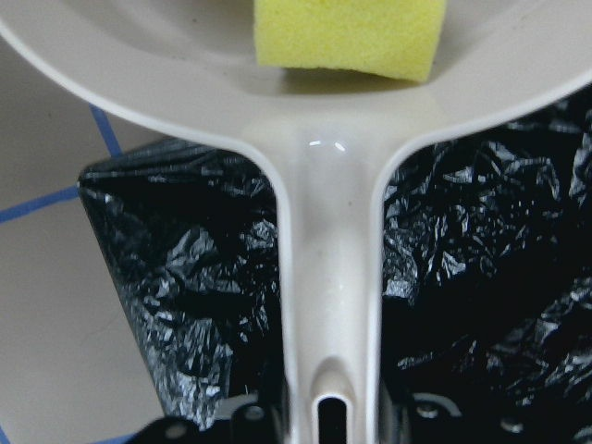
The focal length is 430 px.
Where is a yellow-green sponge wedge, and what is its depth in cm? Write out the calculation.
Position in the image: (383, 37)
Opposite edges: (255, 40), (437, 40)
Size in the image = 437 − 255 = 182 px
Actual size ≈ 6.8 cm
Depth = focal length × actual size ÷ size in the image = 430 × 6.8 ÷ 182 = 16.1 cm
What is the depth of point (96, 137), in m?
0.336
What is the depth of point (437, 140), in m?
0.140
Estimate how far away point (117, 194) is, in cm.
23.8
